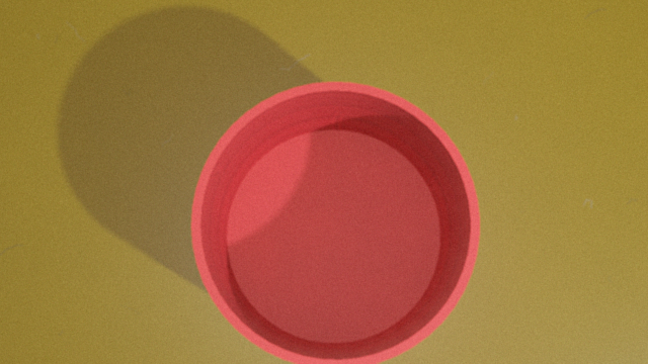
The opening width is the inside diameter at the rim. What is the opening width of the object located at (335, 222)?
4.0 inches.
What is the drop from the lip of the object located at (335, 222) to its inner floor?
2.9 inches.
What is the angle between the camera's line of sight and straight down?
7°.
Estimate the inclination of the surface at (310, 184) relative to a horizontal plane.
0°.
